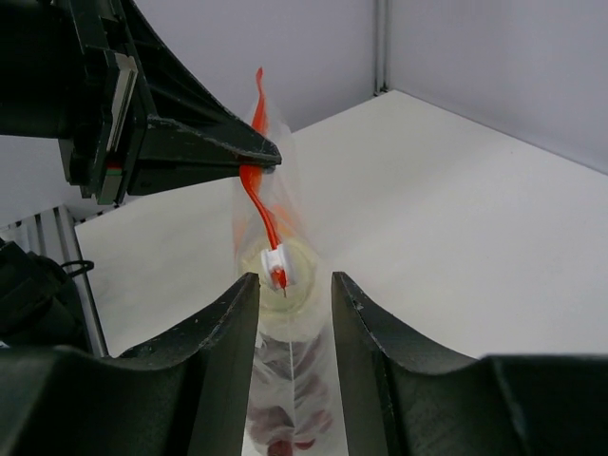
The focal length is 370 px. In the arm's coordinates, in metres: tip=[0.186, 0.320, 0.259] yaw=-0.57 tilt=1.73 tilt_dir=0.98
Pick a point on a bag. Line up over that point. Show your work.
Bag: at (288, 273)
Spot straight below the gripper: (298, 301)
Error right in the image ≈ -0.004 m
Error up in the image ≈ 0.009 m
Image right, in the arm's axes = (cos(yaw), sin(yaw)) = (cos(-0.57), sin(-0.57)) = (0.842, -0.540)
Image up, in the arm's axes = (-sin(yaw), cos(yaw)) = (0.540, 0.842)
Move = error right × image right + error up × image up = -0.004 × (0.842, -0.540) + 0.009 × (0.540, 0.842) = (0.001, 0.010) m
Goal = tip + move = (0.186, 0.320) + (0.001, 0.010) = (0.187, 0.330) m
Length of the move = √(0.001² + 0.010²) = 0.010 m
Already lined up (within 0.02 m)? 0.010 < 0.02, so yes
